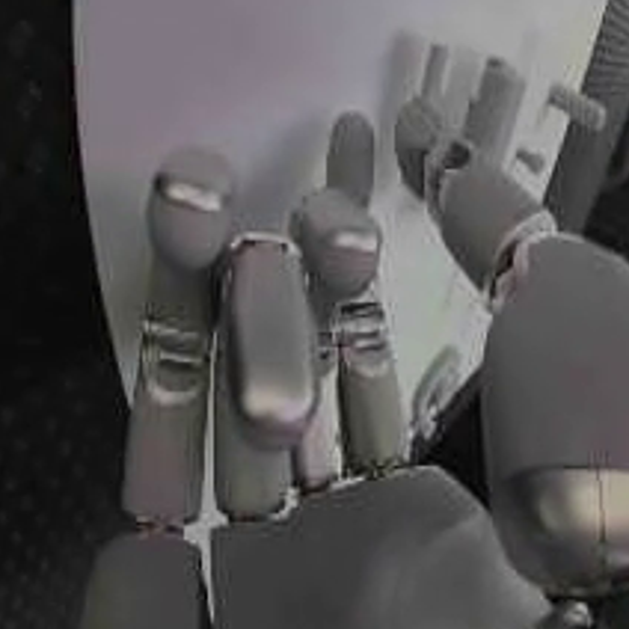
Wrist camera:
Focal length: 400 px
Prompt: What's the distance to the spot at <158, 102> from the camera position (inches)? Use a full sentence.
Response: From the viewpoint of this photo, the spot at <158, 102> is 3.8 inches away.

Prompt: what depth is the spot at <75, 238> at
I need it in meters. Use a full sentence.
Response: The spot at <75, 238> has a depth from the camera of 0.104 meters.

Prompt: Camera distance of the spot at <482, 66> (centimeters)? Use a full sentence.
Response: In camera coordinates, the spot at <482, 66> has a depth of 17.3 centimeters.

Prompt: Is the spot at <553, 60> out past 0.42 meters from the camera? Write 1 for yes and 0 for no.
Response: 0

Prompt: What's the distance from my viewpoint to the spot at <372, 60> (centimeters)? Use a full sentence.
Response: The range from the camera to the spot at <372, 60> is 13.2 centimeters.

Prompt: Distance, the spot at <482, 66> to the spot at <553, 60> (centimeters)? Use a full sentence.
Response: A straight line from the spot at <482, 66> to the spot at <553, 60> would be 10.4 centimeters long.

